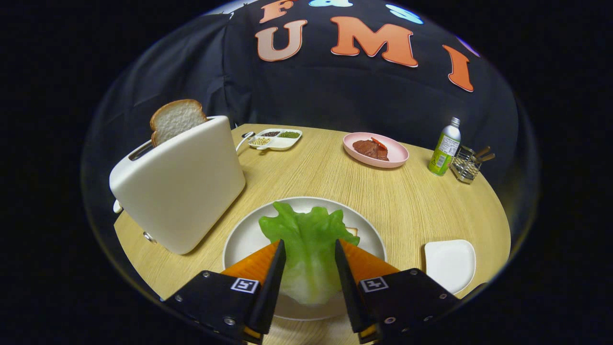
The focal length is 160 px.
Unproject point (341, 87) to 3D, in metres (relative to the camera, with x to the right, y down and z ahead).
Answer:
(0.137, -0.457, 0.567)

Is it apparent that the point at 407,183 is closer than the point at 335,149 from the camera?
Yes

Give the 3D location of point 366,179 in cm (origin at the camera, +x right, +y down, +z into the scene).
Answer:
(12.8, 0.3, 34.3)

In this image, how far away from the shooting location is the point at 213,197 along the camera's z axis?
211mm

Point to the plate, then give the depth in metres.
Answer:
[244,236], 0.188 metres

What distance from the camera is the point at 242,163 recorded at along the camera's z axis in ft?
1.30

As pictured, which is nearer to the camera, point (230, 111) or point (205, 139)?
point (205, 139)

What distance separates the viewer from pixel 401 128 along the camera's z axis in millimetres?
574

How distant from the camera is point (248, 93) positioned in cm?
78.1

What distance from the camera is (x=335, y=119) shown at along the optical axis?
0.68 m

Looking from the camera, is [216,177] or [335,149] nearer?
[216,177]

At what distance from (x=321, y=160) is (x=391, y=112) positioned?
0.44 metres

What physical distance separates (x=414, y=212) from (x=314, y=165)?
0.27 metres

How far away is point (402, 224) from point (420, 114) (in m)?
0.57

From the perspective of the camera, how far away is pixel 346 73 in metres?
0.51

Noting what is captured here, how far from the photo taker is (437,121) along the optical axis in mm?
468

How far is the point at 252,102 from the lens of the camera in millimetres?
817

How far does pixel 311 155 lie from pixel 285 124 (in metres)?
0.49
